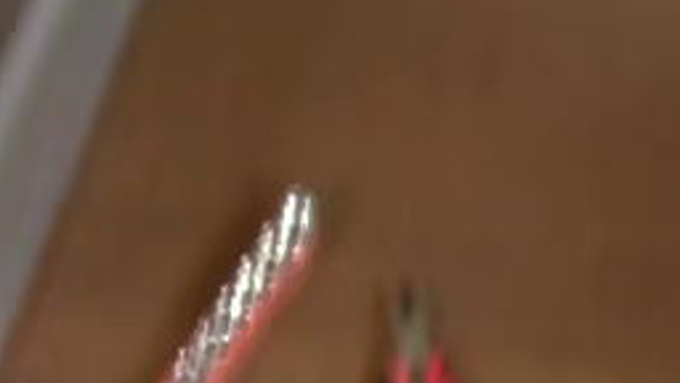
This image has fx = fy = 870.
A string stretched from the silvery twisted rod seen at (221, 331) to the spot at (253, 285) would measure 0.8 inches.
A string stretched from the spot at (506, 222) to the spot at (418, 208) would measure 1.5 inches.
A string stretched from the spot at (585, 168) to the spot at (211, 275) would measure 6.5 inches.
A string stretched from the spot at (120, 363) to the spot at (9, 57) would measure 5.5 inches.
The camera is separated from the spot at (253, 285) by 13.8 inches.
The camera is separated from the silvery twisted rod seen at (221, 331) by 13.6 inches.
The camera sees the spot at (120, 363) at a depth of 13.5 inches.
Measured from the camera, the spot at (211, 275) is 14.0 inches away.
